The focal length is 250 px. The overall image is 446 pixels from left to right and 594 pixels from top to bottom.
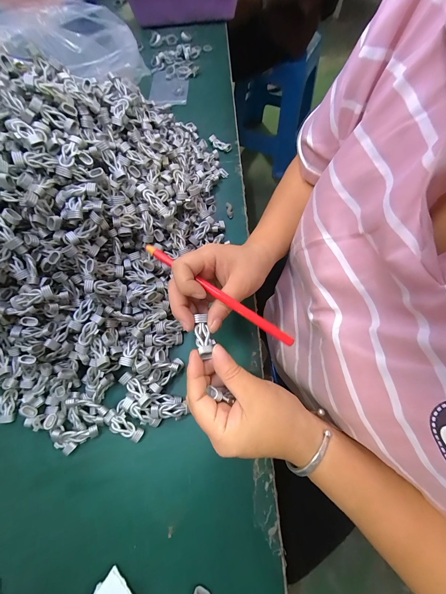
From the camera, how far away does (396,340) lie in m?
0.165

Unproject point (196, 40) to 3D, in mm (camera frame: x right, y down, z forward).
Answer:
(-59, -577, 555)

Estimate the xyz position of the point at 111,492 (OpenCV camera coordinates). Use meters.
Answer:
(-0.116, 0.205, 0.259)

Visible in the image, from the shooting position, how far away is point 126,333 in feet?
1.015

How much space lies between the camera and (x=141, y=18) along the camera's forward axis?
557mm

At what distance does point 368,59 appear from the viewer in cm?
17.7

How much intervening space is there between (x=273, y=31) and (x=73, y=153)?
91.3cm

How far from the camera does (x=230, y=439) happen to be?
7.35 inches

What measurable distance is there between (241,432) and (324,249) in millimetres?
170

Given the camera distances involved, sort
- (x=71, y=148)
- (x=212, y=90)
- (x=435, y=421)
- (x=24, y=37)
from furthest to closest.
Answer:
(x=212, y=90) > (x=24, y=37) > (x=71, y=148) > (x=435, y=421)

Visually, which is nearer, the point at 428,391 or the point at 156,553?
the point at 428,391

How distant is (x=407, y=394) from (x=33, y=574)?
36.3 cm

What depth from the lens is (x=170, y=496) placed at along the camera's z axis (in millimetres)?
257

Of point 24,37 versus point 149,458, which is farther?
point 24,37

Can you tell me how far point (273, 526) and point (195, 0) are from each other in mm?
907

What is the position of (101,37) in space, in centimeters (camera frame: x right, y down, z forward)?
(-19.1, -41.0, 38.9)

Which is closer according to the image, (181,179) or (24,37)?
(181,179)

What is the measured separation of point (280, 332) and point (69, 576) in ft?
0.998

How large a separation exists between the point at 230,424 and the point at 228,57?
2.308 feet

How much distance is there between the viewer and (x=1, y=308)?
0.863 ft

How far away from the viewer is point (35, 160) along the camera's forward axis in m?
0.258

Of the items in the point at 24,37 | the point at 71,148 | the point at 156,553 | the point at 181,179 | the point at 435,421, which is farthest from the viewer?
the point at 24,37

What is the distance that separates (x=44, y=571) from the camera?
23.5cm
